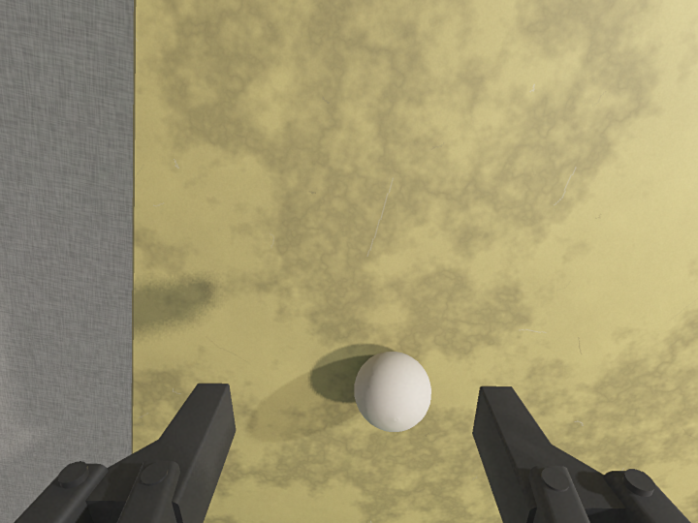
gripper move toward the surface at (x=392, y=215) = Right 2 cm, up 2 cm, forward 12 cm
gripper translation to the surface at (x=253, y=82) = Left 5 cm, up 8 cm, forward 12 cm
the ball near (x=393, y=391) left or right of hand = Right
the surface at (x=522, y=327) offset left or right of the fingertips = Right 10 cm
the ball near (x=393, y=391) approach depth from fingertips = 8 cm
